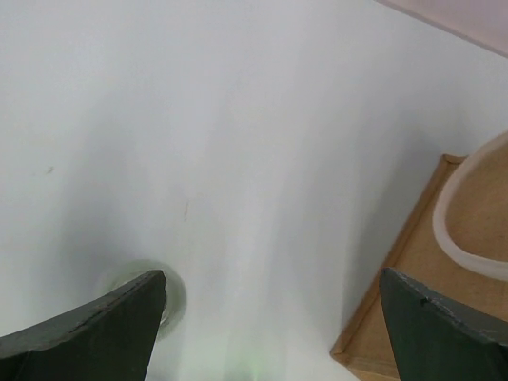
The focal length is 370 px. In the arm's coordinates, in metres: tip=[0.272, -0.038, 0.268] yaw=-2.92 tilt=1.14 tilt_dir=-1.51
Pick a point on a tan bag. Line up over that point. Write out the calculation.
Tan bag: pixel (505, 210)
Where the gripper would land: (196, 303)
Error right in the image: about 0.224 m
Error up in the image: about 0.067 m
Image right, in the arm's axes = (cos(yaw), sin(yaw)) = (cos(-2.92), sin(-2.92)) = (-0.976, -0.220)
Image up, in the arm's axes = (-sin(yaw), cos(yaw)) = (0.220, -0.976)
Move = error right * image right + error up * image up = 0.224 * (-0.976, -0.220) + 0.067 * (0.220, -0.976) = (-0.204, -0.115) m
Target = tip + move = (0.272, -0.038) + (-0.204, -0.115) = (0.068, -0.153) m
Distance to move = sqrt((-0.204)^2 + (-0.115)^2) = 0.234 m
Lined up before moving (within 0.02 m)? 0.234 >= 0.02, so no
